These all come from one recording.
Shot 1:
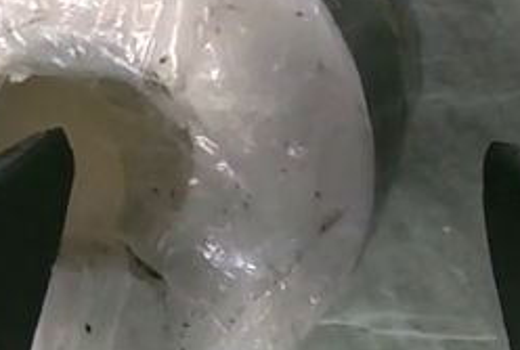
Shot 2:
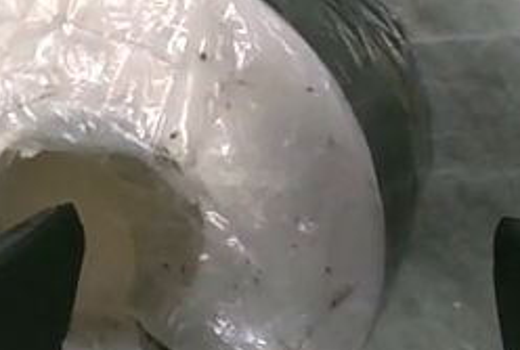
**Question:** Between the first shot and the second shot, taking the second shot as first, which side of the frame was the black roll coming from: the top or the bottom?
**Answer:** The bottom.

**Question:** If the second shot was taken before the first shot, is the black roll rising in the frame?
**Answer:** Yes.

